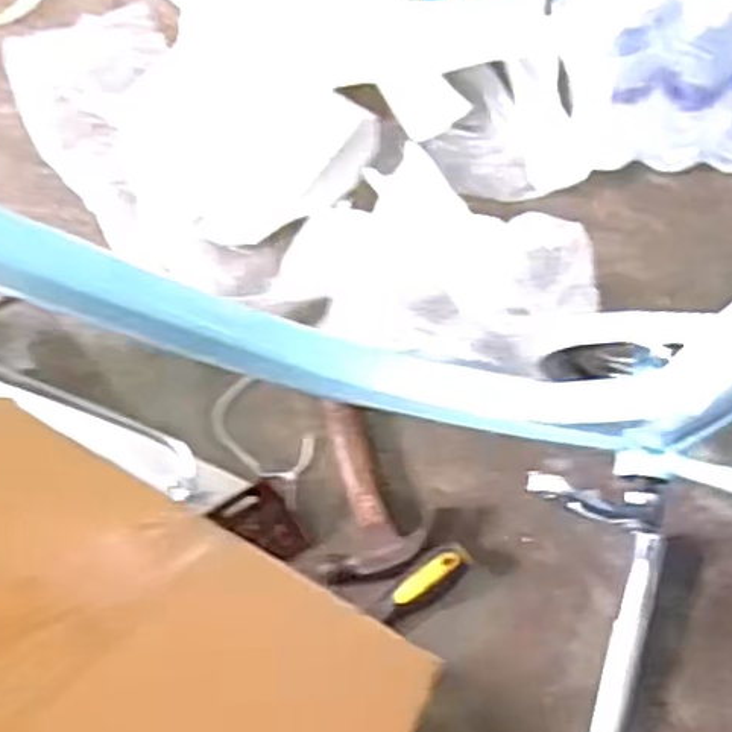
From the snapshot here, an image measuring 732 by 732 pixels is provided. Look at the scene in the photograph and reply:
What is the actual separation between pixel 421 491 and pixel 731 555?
264 mm

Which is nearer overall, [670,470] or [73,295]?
[73,295]

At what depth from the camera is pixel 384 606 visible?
0.746 meters

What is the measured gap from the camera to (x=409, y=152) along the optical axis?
88.9 cm

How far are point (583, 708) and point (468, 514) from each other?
0.180m

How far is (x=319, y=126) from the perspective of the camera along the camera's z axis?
35.06 inches

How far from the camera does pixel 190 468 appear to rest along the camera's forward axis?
764mm

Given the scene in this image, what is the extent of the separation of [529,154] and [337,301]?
0.237 meters

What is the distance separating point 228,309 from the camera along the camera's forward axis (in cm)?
57.8

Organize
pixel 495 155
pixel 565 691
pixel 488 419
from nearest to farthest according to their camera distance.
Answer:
pixel 488 419, pixel 565 691, pixel 495 155

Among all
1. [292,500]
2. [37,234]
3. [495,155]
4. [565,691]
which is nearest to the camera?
[37,234]

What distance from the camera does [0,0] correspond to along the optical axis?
1036mm

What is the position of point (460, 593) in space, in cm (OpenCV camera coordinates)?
(7.7, 18.3, 76.0)

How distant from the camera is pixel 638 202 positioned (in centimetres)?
88.8

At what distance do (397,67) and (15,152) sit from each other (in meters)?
0.361

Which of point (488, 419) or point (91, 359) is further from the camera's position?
point (91, 359)

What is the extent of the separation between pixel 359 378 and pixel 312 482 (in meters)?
0.236

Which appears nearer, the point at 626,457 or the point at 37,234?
the point at 37,234

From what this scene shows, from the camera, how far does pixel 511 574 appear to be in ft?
2.507

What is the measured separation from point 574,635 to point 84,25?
748 mm

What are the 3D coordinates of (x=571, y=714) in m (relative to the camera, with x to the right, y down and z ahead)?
(0.160, 0.272, 0.721)

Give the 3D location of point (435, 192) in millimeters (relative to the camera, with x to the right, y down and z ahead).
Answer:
(62, -151, 849)

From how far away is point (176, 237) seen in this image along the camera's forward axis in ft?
2.852
